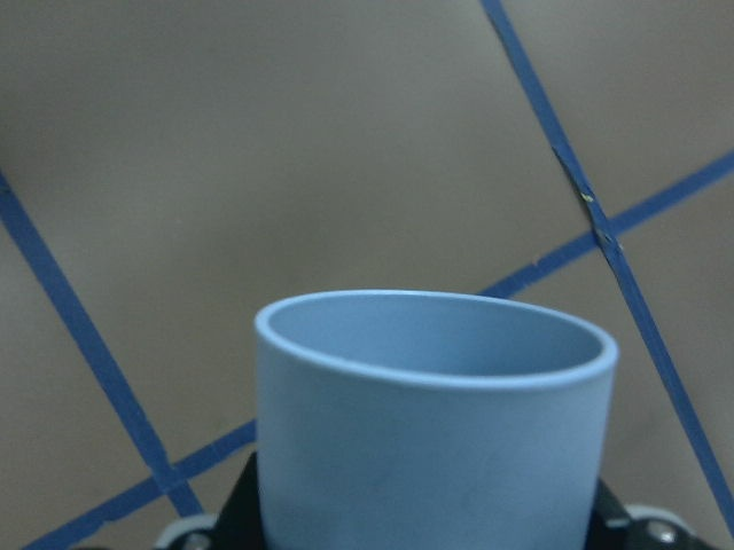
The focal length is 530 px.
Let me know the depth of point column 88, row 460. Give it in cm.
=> About 22.7 centimeters.
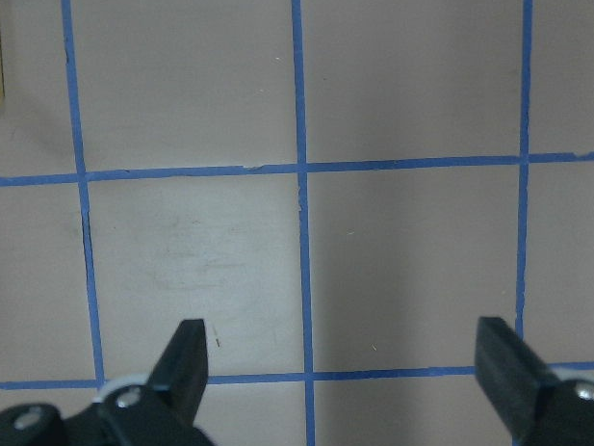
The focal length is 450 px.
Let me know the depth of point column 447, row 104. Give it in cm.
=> About 46.9 centimeters.
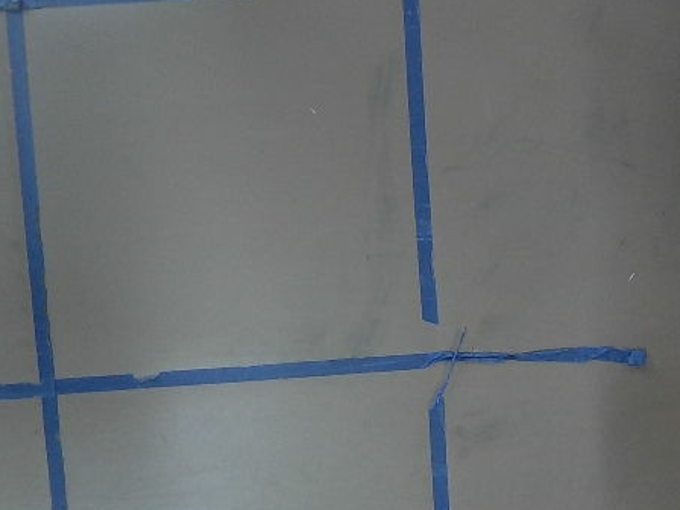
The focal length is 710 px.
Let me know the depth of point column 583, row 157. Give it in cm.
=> About 43.4 centimeters.
